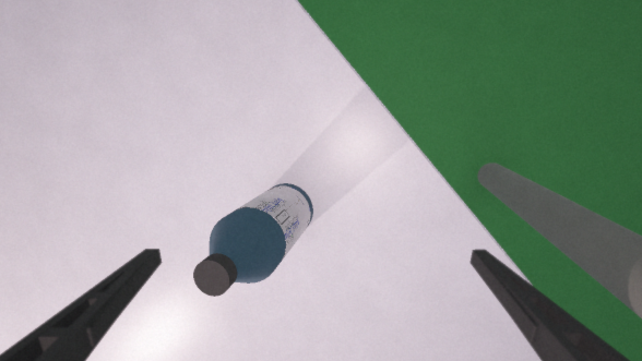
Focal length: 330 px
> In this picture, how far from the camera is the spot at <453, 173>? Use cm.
117.3 cm
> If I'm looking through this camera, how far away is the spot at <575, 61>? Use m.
1.027 m
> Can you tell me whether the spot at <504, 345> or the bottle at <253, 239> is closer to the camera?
the bottle at <253, 239>
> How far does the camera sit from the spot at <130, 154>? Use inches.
18.4 in
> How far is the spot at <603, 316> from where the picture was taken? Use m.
1.158 m
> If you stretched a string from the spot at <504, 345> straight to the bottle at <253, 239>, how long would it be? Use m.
0.350 m
